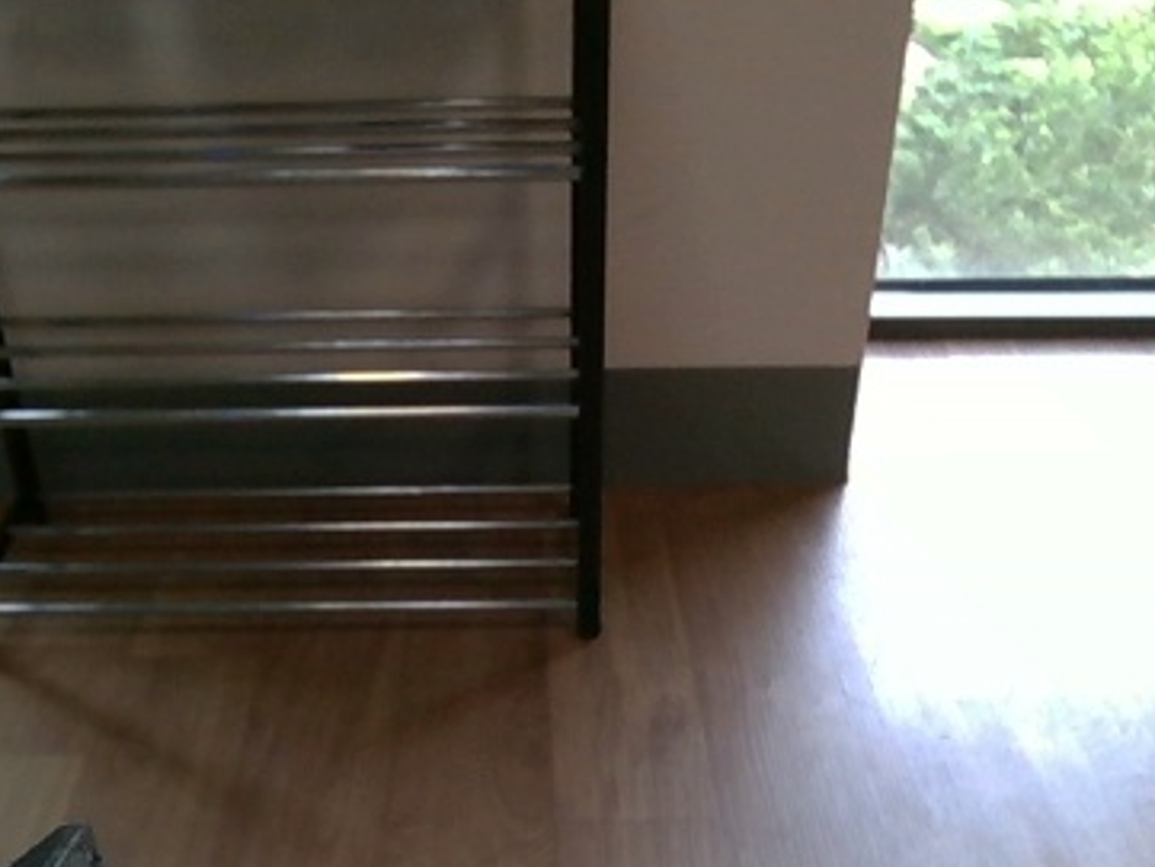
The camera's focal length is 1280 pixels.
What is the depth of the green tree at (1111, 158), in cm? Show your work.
Physical size ~ 29.6 cm
Opposite edges: (1111, 4), (1111, 276)
Size in the image = 276 - 4 = 272 px
Distance = focal length * physical size / size in the image = 1280 * 29.6 / 272 = 139.3 cm
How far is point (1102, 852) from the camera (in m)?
0.81
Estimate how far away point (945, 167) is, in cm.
140.7
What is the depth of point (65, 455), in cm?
118.0
